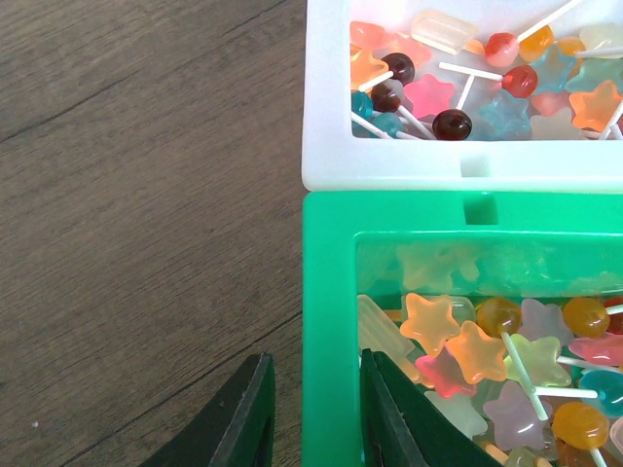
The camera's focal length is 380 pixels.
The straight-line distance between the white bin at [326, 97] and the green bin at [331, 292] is 1.8 inches.
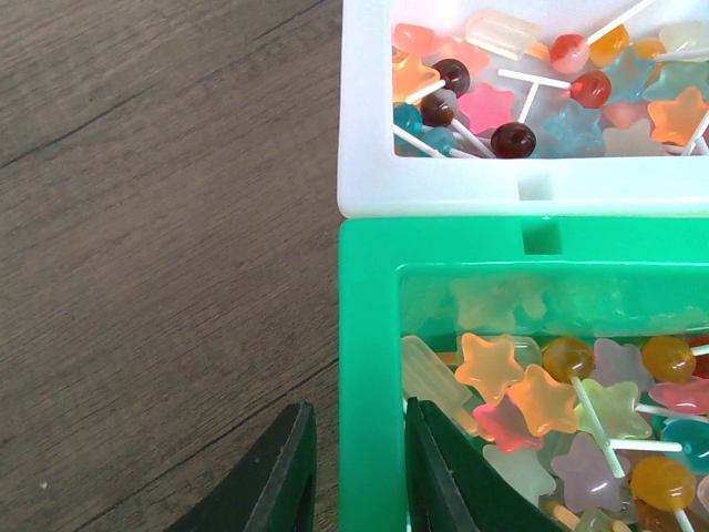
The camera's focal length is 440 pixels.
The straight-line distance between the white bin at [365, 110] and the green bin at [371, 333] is 1.8 inches.
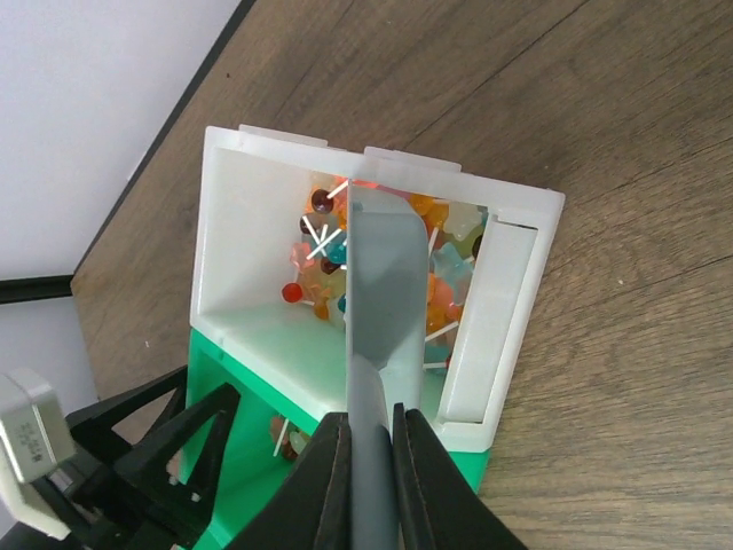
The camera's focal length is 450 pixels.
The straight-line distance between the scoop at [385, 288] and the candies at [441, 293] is 4.6 inches.
